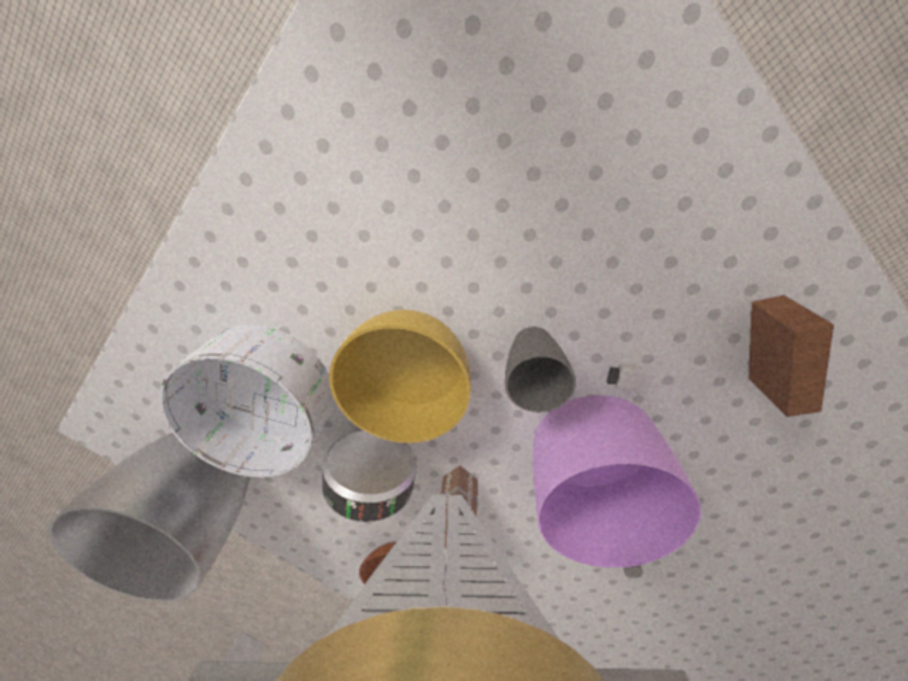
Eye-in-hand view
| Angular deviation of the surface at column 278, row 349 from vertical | 0 deg |
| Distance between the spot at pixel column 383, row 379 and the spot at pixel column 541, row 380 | 0.14 m |
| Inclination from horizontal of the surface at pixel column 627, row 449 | 89 deg |
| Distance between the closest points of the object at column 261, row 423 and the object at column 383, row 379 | 0.02 m |
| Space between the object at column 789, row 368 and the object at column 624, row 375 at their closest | 0.08 m |
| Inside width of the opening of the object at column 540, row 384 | 0.05 m |
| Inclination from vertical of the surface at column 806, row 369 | 90 deg |
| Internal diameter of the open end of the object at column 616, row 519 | 0.12 m |
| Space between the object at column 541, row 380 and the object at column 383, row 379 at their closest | 0.03 m |
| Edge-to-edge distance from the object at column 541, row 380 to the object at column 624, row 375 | 0.05 m |
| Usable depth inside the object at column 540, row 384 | 0.06 m |
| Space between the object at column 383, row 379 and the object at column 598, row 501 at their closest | 0.08 m |
